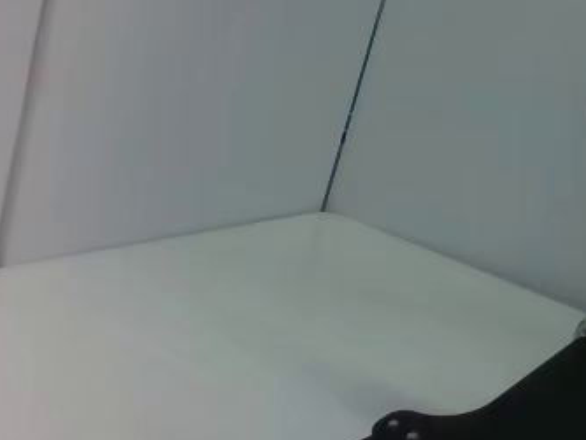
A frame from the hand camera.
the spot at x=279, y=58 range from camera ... 81.3 cm.
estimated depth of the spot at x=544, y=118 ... 87.5 cm.
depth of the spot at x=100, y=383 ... 51.6 cm.
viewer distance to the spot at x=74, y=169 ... 65.4 cm.
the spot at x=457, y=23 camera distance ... 90.5 cm.
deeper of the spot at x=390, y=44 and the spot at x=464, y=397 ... The spot at x=390, y=44.
